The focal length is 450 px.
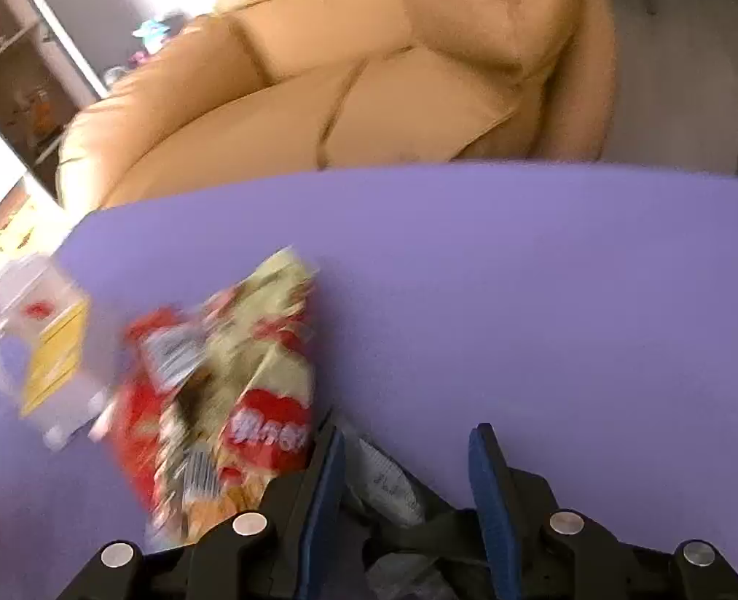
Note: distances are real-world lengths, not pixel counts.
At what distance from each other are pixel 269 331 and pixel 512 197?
11.2 cm

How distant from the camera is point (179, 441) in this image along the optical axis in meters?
0.125

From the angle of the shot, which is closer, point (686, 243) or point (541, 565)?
point (541, 565)

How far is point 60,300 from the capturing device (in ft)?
0.680

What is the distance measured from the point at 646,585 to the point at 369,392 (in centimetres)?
10.7

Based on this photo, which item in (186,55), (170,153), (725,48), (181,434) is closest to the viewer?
(181,434)

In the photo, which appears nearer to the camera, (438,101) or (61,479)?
(61,479)

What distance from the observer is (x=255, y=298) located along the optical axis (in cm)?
15.9

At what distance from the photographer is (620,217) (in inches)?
6.01

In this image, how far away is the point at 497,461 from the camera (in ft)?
0.307

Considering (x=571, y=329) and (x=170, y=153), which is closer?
(x=571, y=329)

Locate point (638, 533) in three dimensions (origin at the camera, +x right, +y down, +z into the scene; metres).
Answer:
(0.069, 0.060, 0.090)

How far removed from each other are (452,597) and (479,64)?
337 millimetres

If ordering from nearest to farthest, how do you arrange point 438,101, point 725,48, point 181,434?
point 181,434 → point 438,101 → point 725,48

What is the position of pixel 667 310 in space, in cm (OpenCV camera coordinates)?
(9.7, 0.2, 12.3)

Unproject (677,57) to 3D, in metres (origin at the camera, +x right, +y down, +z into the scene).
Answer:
(1.063, -0.889, 1.144)

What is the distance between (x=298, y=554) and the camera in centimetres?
6.9

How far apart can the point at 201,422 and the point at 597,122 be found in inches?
13.13

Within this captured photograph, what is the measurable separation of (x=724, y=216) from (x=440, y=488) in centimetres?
14.8

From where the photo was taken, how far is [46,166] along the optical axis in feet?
4.505

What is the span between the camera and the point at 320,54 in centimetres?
66.9

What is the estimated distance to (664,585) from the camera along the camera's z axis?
54 mm

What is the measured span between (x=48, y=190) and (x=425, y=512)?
187.3 cm
